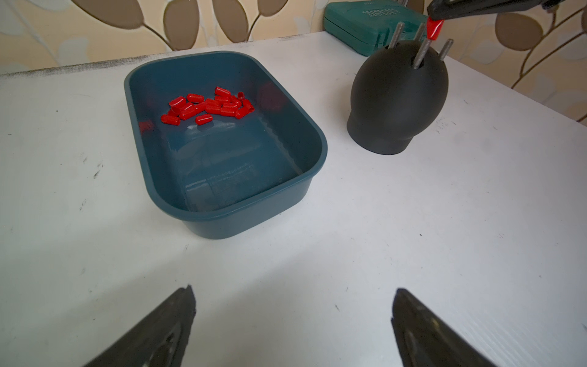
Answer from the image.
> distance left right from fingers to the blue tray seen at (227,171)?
8.2 centimeters left
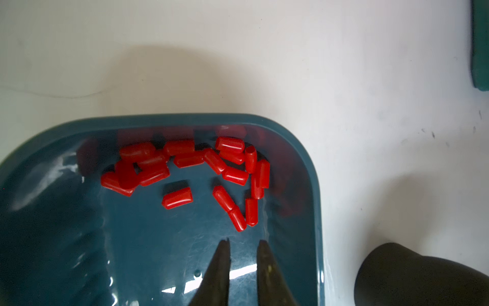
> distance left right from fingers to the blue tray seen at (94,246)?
11.3 centimeters left
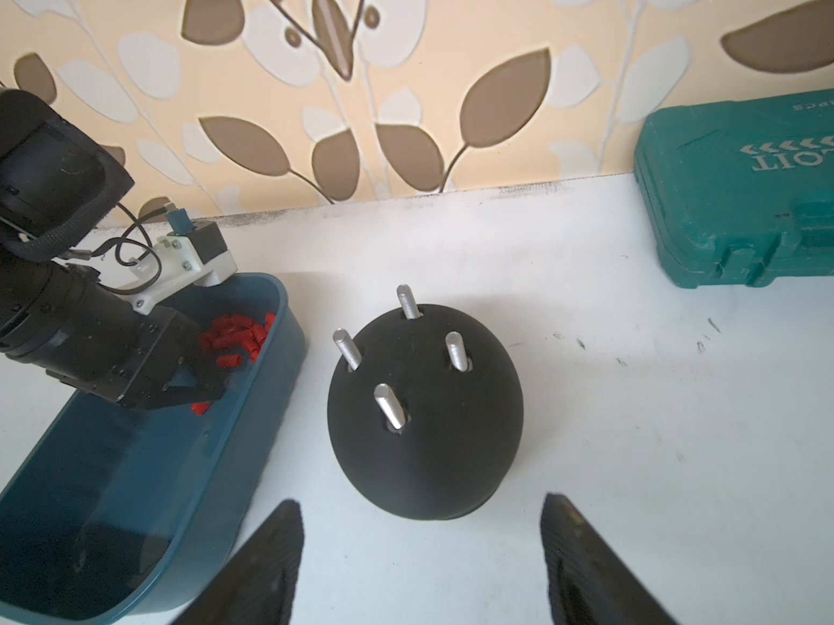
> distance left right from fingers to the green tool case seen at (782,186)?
27.7 centimeters right
